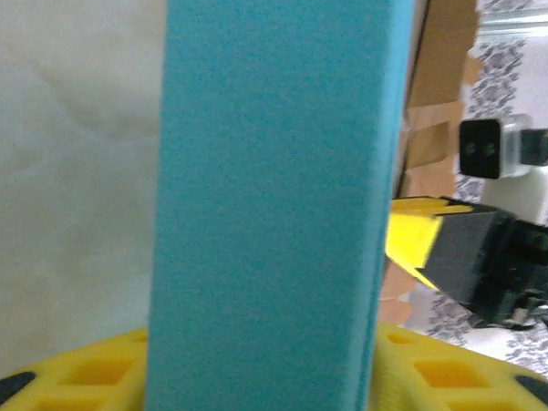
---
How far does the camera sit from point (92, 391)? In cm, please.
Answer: 5.9 cm.
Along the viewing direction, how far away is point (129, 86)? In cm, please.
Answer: 9.7 cm.
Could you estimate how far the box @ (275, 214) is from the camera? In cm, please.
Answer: 5.3 cm.
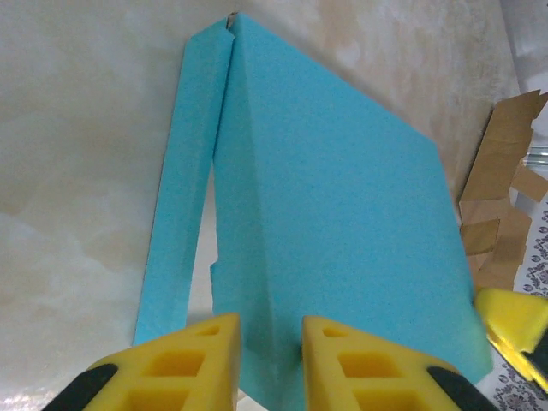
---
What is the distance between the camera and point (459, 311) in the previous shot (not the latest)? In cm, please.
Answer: 68.3 cm.
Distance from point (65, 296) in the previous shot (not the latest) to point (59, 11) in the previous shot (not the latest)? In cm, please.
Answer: 6.8 cm.
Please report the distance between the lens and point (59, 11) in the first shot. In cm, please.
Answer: 7.8 cm.
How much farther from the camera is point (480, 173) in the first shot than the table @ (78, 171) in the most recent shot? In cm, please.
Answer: 12.9 cm.
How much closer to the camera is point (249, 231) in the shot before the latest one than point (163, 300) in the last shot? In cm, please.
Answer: 7.0 cm.
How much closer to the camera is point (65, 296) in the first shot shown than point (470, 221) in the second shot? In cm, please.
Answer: 31.8 cm.
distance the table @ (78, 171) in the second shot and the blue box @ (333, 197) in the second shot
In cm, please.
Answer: 9.4 cm.
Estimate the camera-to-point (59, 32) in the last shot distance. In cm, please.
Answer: 10.6 cm.
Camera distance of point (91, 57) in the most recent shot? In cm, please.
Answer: 11.3 cm.
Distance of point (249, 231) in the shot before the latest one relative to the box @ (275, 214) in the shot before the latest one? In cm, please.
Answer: 0.5 cm.
